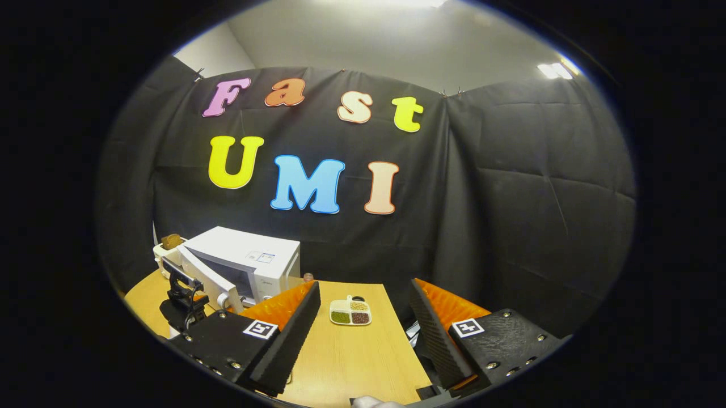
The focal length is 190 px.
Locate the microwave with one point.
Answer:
(249, 263)

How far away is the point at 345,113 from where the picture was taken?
2.707 feet

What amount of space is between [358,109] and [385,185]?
1.626 ft

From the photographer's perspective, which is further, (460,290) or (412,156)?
(412,156)

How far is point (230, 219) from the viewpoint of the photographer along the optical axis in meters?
0.757

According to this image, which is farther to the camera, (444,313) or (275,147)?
(275,147)

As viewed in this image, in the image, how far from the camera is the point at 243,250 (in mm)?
482

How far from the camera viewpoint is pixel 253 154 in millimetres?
738

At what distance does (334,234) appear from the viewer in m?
0.898

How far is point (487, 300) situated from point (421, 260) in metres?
0.505

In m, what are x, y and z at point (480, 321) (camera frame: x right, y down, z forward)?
(0.060, 0.066, 0.061)

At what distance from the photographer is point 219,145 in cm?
67.1

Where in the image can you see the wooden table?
(351, 356)

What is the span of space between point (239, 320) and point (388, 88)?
3.933ft

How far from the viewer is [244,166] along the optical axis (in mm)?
736

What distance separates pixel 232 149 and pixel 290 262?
70.8 cm

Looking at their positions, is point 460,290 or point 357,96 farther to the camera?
point 357,96

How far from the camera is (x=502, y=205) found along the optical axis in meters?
0.546

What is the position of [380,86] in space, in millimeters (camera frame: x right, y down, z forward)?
(99, -814, 844)
